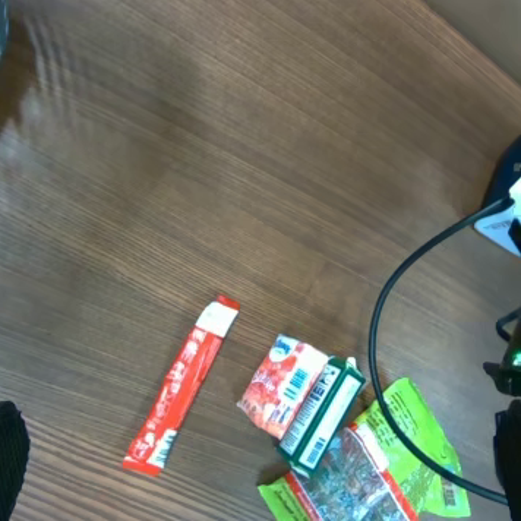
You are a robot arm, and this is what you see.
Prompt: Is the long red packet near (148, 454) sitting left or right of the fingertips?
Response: My answer: left.

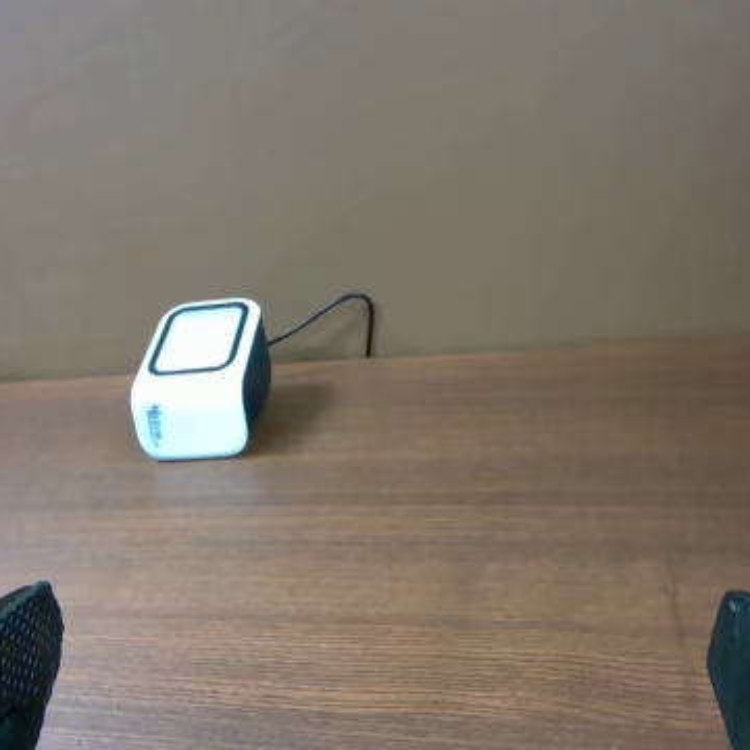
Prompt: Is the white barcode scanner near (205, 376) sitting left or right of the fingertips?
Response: My answer: left.

